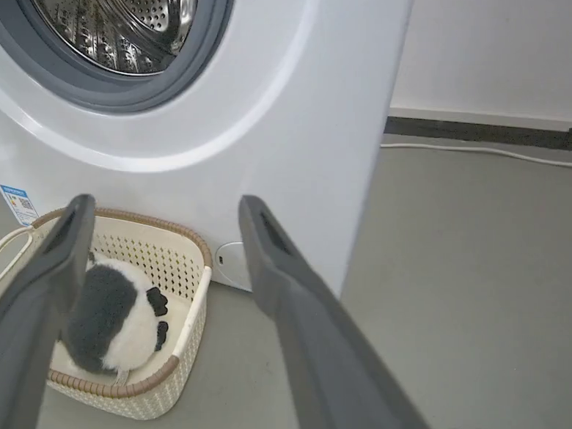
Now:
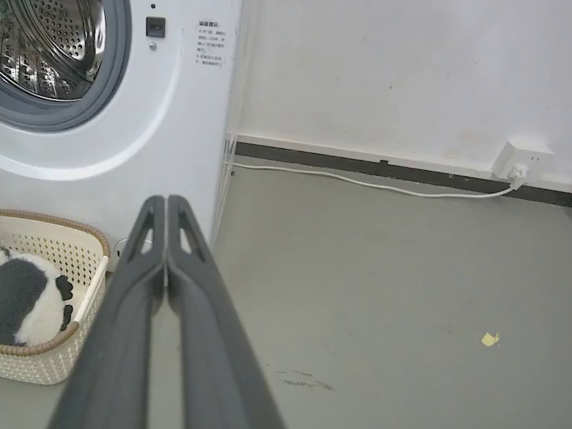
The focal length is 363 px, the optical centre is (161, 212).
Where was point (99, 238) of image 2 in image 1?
[197, 242]
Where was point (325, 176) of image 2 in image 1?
[486, 150]
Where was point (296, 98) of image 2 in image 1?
[448, 48]
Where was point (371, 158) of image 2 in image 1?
[555, 127]
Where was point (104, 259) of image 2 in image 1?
[206, 266]
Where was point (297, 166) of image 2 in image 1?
[445, 138]
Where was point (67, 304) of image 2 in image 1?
[161, 321]
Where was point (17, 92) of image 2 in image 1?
[94, 70]
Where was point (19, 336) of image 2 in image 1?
[107, 361]
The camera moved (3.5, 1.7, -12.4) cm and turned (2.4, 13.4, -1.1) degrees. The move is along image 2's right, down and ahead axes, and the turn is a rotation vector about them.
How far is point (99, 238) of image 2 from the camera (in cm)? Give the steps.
Match in image 1: (197, 242)
Lens distortion: small
With the camera's turn undone = (197, 242) rotated by (-2.4, -13.4, 1.1) degrees = (111, 257)
Shift in y = 257 - 238 = 19 px
Pixels from centre = 257 - 212 = 45 px
Depth = (focal length * move down - pixels from centre * move ahead) / shift = (363 * 1.7 - 45 * (-12.4)) / 19 = (617.1 - (-558)) / 19 = 1175.1 / 19 = 61.8 cm
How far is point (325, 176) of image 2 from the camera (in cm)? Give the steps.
Match in image 1: (486, 150)
Lens distortion: too large to triangulate
Estimated depth ≈ 99.7 cm
